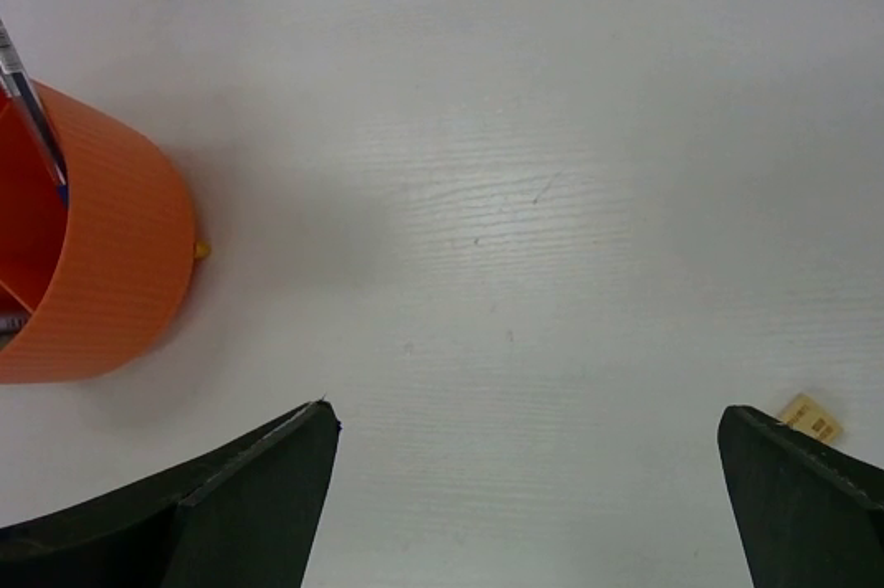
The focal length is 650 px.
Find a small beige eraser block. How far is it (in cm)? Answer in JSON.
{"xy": [805, 417], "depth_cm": 27.5}
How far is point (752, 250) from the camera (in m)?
0.295
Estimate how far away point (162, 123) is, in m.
0.375
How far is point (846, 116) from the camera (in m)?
0.290
